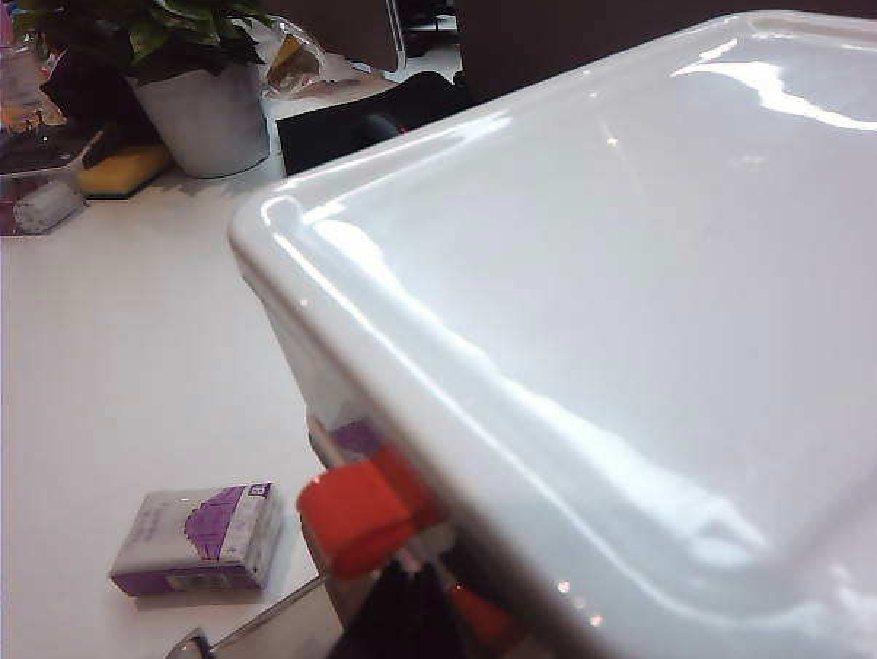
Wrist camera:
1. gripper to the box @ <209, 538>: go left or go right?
My answer: left.
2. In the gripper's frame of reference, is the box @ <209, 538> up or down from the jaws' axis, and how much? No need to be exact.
It's 19 centimetres down in the gripper's frame.
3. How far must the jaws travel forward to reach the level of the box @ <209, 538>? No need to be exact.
17 centimetres from the fingertips.
